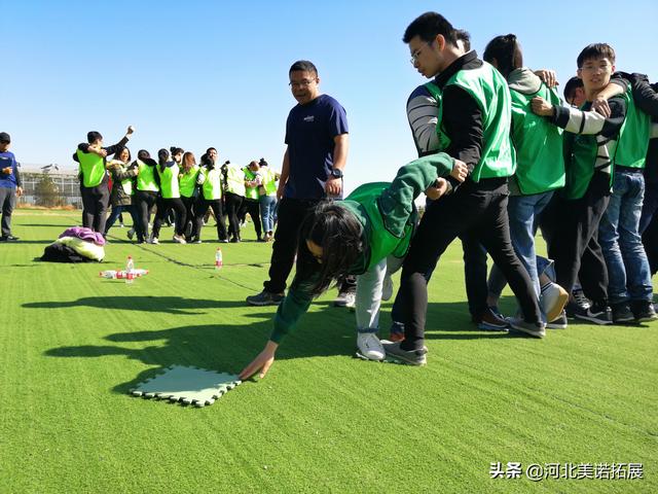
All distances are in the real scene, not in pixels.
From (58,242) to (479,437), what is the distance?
6.81 meters

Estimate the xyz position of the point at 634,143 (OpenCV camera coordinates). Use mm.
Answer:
(2416, -816, 3982)

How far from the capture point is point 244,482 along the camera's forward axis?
1648 mm

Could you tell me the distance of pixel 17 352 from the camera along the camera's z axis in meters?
2.93

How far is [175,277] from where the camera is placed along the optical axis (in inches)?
242

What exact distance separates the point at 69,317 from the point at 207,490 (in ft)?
9.02

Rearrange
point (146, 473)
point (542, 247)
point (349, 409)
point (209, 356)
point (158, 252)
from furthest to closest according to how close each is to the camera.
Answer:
point (542, 247) → point (158, 252) → point (209, 356) → point (349, 409) → point (146, 473)

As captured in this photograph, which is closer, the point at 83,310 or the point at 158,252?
the point at 83,310

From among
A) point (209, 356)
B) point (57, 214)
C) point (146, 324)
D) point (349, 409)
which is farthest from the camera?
point (57, 214)

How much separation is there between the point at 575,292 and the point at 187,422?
3.70 meters

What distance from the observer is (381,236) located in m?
2.58

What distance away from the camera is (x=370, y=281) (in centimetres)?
295

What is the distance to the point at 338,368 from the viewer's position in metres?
2.77

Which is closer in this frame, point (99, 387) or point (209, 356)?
point (99, 387)

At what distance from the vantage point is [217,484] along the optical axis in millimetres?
1637

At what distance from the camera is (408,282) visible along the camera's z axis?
2.95 m

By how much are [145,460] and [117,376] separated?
94 cm

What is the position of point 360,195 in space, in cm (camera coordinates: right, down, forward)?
(17, -29, 281)

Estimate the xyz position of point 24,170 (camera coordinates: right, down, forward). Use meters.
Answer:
(-30.29, -7.61, 50.09)

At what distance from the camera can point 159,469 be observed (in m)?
1.71

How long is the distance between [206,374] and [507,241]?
206 cm

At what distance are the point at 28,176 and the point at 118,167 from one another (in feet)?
122

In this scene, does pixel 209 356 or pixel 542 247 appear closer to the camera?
pixel 209 356
